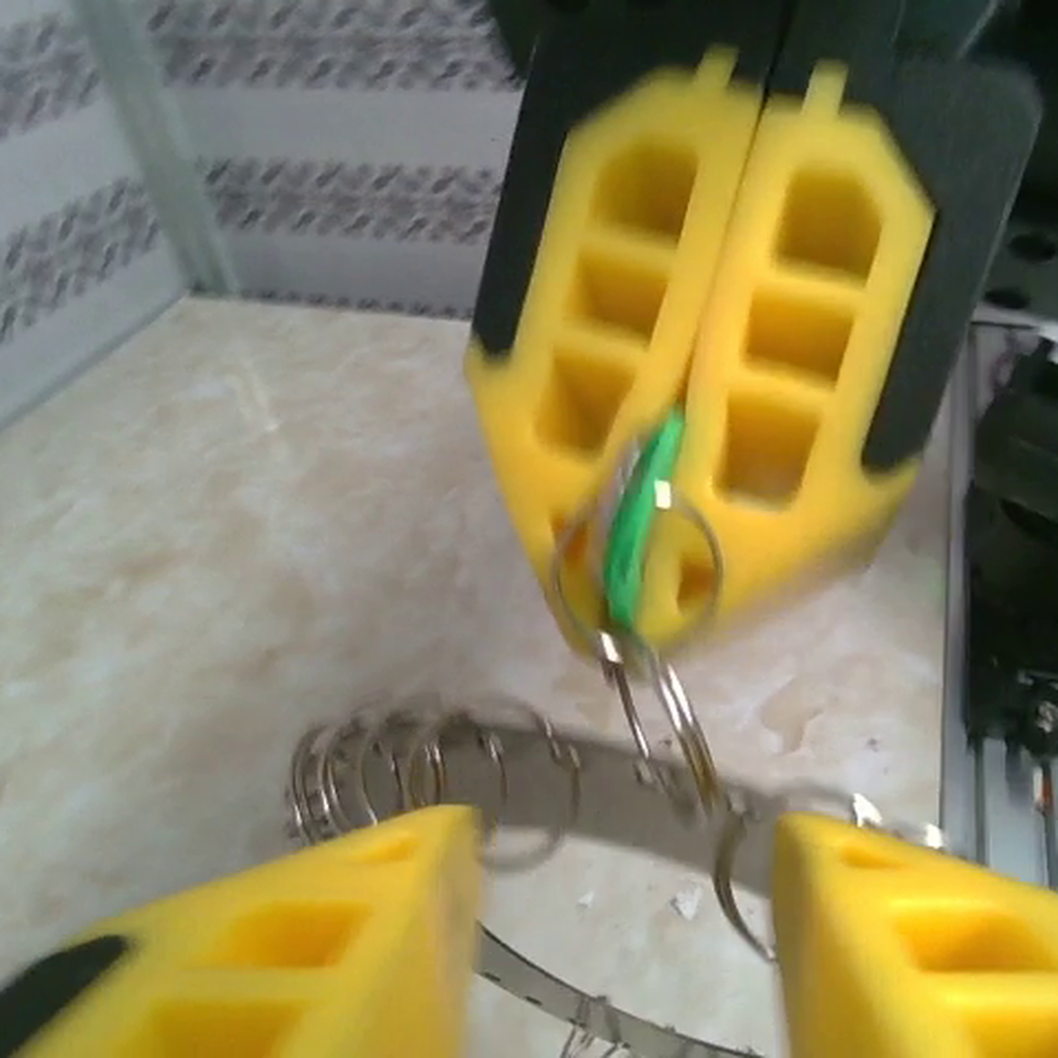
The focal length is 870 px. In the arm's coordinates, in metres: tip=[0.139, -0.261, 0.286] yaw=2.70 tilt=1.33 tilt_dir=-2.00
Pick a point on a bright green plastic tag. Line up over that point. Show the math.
Bright green plastic tag: pixel (644, 514)
Spot straight below the gripper: below the picture
Error right in the picture ~ 0.003 m
Error up in the picture ~ 0.021 m
Picture right, in the arm's axes = (cos(yaw), sin(yaw)) = (cos(2.70), sin(2.70)) = (-0.904, 0.427)
Picture up, in the arm's axes = (-sin(yaw), cos(yaw)) = (-0.427, -0.904)
Move = error right * picture right + error up * picture up = 0.003 * (-0.904, 0.427) + 0.021 * (-0.427, -0.904) = (-0.012, -0.018) m
Target = tip + move = (0.139, -0.261) + (-0.012, -0.018) = (0.127, -0.279) m
Distance to move = sqrt((-0.012)**2 + (-0.018)**2) = 0.022 m
Already lined up (within 0.02 m)? 0.022 >= 0.02, so no
